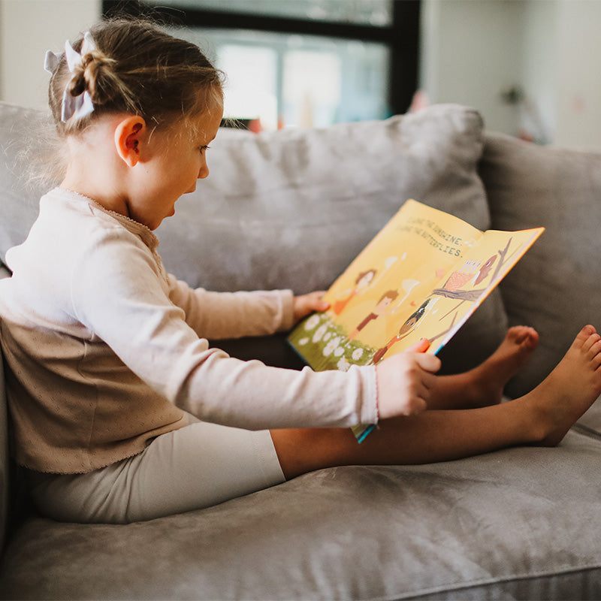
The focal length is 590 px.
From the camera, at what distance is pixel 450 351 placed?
104 centimetres

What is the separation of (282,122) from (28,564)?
310 cm

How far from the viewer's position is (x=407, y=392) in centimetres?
60

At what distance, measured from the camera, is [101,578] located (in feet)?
1.76

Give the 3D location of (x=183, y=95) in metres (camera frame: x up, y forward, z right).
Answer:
(0.24, 0.69, -0.14)

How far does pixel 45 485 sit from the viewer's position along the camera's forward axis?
27.3 inches

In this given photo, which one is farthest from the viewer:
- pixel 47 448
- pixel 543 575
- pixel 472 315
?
pixel 472 315

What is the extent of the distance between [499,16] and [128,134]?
11.4 ft

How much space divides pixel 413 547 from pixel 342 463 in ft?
0.57

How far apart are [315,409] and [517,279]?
25.2 inches

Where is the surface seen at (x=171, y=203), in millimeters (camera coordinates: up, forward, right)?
(120, 736, -161)

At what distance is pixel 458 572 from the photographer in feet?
1.84

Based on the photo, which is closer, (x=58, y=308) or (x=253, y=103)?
(x=58, y=308)

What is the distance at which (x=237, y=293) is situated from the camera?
967 millimetres

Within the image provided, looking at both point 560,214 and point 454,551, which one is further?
point 560,214

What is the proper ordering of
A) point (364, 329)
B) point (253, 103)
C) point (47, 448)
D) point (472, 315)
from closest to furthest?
point (47, 448)
point (364, 329)
point (472, 315)
point (253, 103)

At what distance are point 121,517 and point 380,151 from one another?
73cm

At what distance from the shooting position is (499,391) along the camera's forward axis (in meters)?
0.94

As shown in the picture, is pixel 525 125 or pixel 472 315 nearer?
pixel 472 315

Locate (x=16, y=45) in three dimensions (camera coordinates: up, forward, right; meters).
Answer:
(1.16, 2.70, -1.29)

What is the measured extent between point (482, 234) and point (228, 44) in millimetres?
2935

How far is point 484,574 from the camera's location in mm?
565

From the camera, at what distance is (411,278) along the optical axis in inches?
33.5
